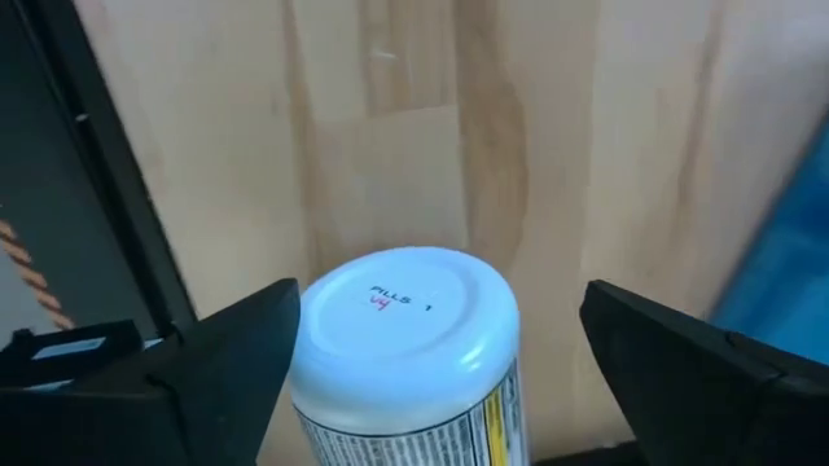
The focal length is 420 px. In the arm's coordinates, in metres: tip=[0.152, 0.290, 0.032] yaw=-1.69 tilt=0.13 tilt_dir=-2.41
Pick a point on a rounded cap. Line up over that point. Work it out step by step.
Rounded cap: pixel (408, 350)
Spot straight below the gripper: (452, 304)
Gap right in the picture ≈ -0.013 m
Gap up in the picture ≈ -0.003 m
Picture right, in the arm's axes = (cos(yaw), sin(yaw)) = (cos(-1.69), sin(-1.69)) = (-0.119, -0.993)
Picture up, in the arm's axes = (-sin(yaw), cos(yaw)) = (0.993, -0.119)
Move = gap right × picture right + gap up × picture up = -0.013 × (-0.119, -0.993) + (-0.003) × (0.993, -0.119) = (-0.001, 0.013) m
Target = tip + move = (0.152, 0.290) + (-0.001, 0.013) = (0.151, 0.303) m
Distance to move = √((-0.001)² + 0.013²) = 0.013 m
Lined up before moving (within 0.02 m)? 0.013 < 0.02, so yes
